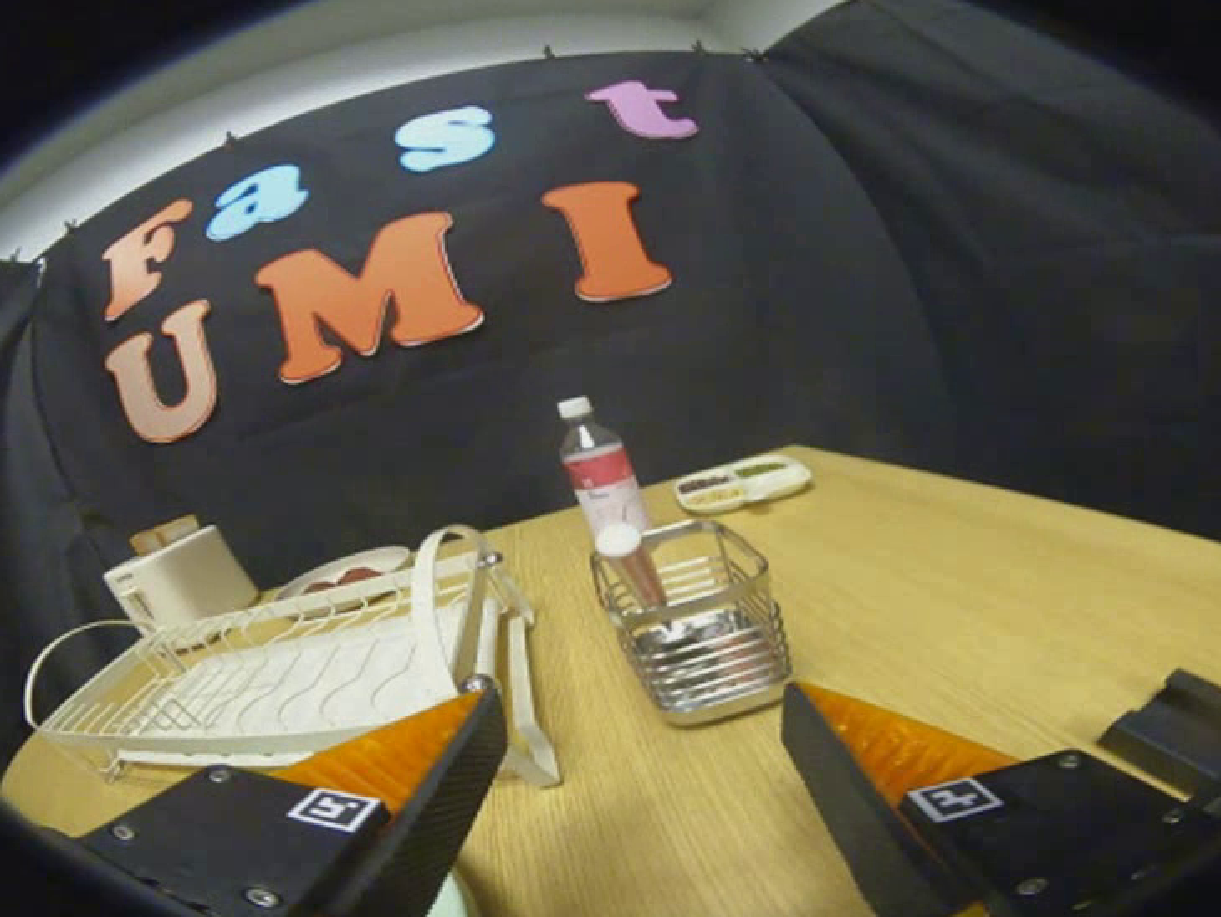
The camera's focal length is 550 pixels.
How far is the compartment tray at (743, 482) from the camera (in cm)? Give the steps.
Physical span ≈ 15.8 cm
Edge pixels: (678, 500), (808, 468)
Apparent span = √((808 - 678)² + (500 - 468)²) = 134 px
Distance = focal length × physical span / apparent span = 550 × 15.8 / 134 = 64.9 cm
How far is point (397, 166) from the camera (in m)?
0.68
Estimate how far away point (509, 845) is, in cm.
19.2
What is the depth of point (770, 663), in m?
0.25
